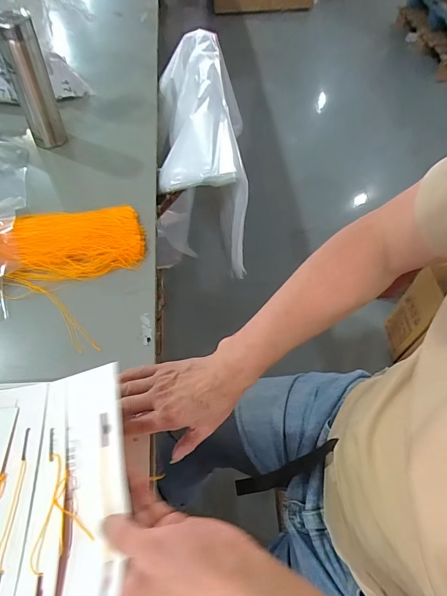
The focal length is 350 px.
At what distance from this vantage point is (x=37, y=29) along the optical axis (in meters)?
0.780

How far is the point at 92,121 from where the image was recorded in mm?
774

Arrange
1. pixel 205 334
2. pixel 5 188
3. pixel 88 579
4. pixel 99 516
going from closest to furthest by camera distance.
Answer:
1. pixel 88 579
2. pixel 99 516
3. pixel 5 188
4. pixel 205 334

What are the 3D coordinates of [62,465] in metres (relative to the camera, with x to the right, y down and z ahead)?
(-0.143, 0.150, 0.286)

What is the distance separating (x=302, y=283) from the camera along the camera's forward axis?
0.392 meters

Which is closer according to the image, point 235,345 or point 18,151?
point 235,345

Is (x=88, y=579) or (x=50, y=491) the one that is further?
(x=50, y=491)

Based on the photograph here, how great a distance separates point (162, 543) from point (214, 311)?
1897 millimetres

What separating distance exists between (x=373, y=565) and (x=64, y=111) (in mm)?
909

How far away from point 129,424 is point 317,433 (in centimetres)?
26.9

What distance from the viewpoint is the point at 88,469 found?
28.3cm

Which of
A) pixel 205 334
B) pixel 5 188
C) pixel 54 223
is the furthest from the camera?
pixel 205 334

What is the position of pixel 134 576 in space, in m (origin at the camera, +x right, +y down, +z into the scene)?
(-0.062, 0.196, 0.217)

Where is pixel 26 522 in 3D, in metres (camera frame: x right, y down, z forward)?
(-0.168, 0.191, 0.265)

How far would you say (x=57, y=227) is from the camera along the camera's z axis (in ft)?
1.797

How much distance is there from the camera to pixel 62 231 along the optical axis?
542 mm

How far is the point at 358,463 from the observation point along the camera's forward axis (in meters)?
0.311

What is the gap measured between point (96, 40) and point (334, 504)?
116.6cm

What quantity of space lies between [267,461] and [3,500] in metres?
0.363

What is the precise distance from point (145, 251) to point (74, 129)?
0.353 metres

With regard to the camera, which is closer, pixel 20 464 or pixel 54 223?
pixel 20 464

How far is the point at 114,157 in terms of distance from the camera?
0.702m

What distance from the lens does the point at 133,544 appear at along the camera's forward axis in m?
0.225
